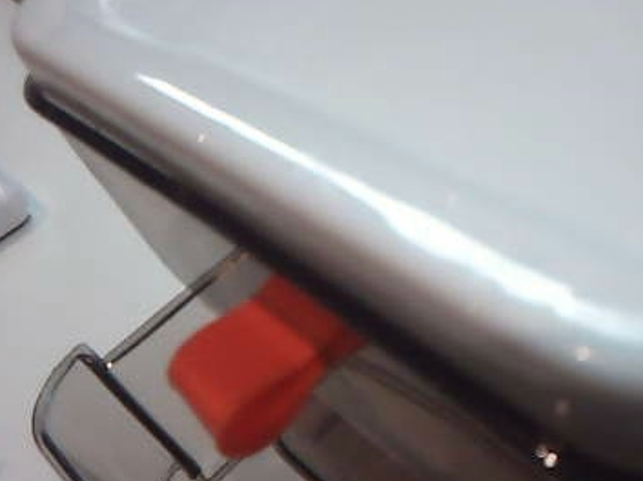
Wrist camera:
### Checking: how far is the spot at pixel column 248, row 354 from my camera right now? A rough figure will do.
105 millimeters

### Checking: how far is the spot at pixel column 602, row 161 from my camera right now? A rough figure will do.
73 millimeters

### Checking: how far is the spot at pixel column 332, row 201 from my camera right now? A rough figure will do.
83 millimeters

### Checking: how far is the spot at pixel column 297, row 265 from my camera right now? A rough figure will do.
92 millimeters

